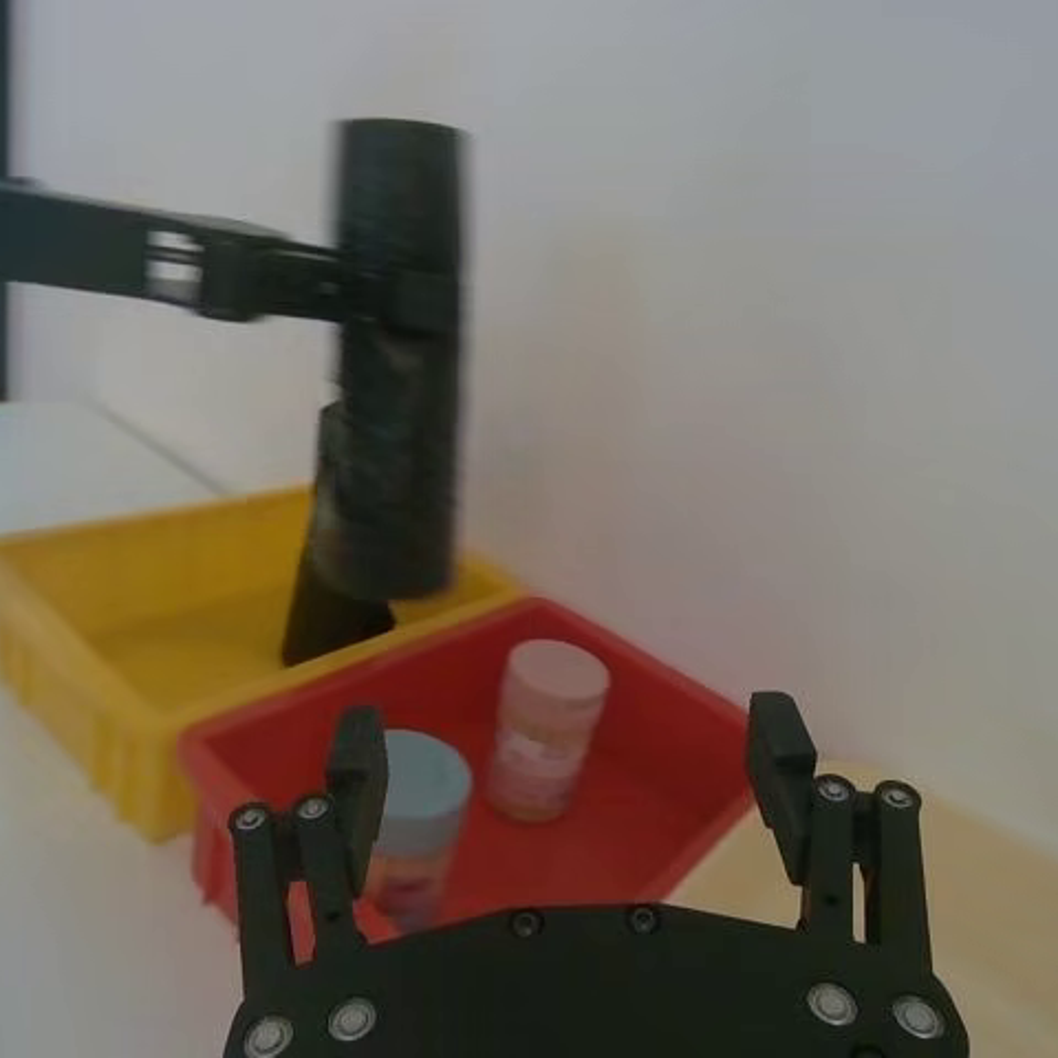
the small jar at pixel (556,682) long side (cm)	9
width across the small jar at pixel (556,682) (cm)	4
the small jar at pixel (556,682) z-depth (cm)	42
